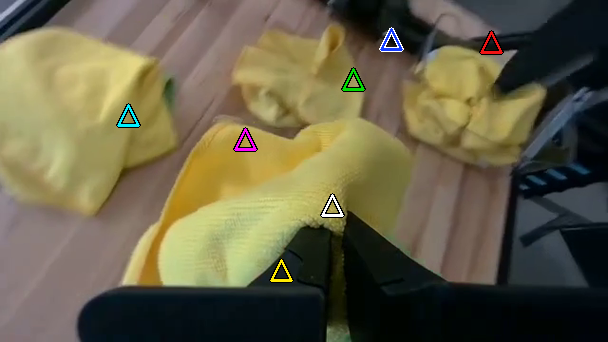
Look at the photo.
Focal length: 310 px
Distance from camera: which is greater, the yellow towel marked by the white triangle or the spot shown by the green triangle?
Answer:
The spot shown by the green triangle
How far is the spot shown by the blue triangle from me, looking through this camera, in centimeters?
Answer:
55.0 cm
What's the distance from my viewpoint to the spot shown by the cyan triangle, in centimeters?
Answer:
32.8 cm
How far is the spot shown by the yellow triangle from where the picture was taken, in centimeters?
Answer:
6.5 cm
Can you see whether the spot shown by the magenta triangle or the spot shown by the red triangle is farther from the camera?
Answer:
The spot shown by the red triangle
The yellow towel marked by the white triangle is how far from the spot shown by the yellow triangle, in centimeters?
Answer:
3.4 cm
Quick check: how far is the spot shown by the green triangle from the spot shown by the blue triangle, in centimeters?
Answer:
13.5 cm
